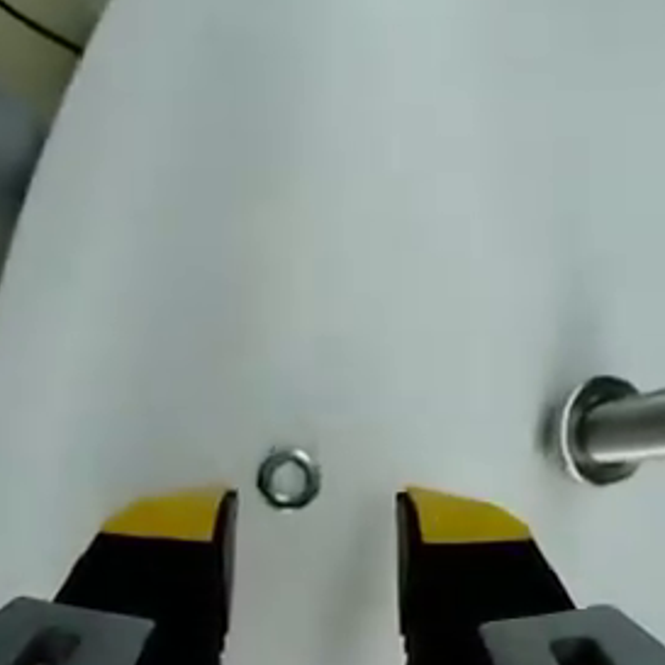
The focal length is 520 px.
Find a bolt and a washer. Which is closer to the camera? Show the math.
Bolt: pixel (641, 425), depth ≈ 10.6 cm
Washer: pixel (286, 478), depth ≈ 14.7 cm
Compare the depths: 10.6 < 14.7
Closer to the camera: bolt
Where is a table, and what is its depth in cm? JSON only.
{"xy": [517, 113], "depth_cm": 19.2}
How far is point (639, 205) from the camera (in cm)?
17.8
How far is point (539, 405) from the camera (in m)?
0.15
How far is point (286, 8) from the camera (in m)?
0.21
